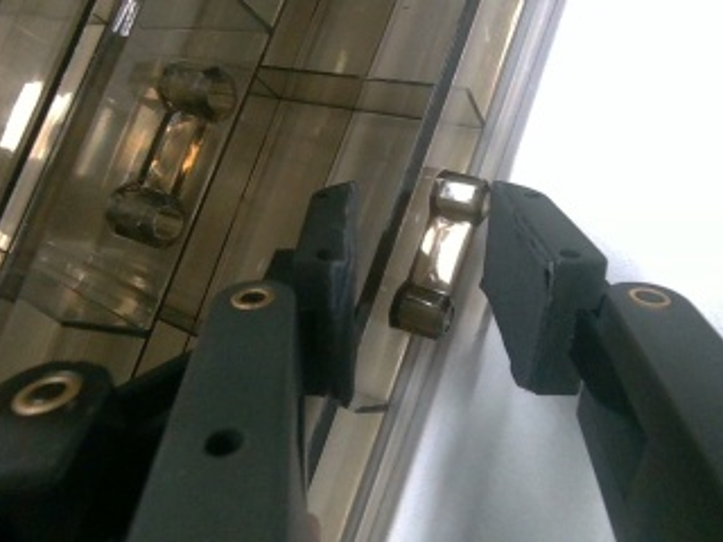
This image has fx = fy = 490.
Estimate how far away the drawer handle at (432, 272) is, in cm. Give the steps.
Real size ≈ 3.2 cm
Edge pixels: (413, 333), (464, 176)
Size in pixels = sqrt((464 - 413)^2 + (333 - 176)^2) = 165 px
Depth = focal length * real size / size in pixels = 490 * 3.2 / 165 = 9.5 cm
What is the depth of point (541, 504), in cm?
9.8
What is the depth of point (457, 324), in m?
0.104
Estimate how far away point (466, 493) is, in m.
0.104
